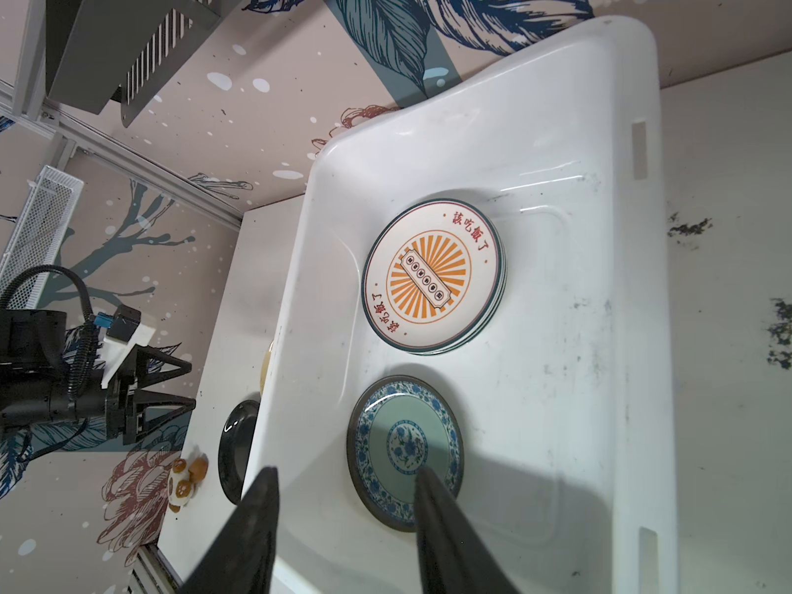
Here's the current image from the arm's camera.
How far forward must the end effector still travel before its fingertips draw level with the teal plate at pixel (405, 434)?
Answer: about 218 mm
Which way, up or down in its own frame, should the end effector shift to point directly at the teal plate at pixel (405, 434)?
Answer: down
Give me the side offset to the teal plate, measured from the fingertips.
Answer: right: 72 mm
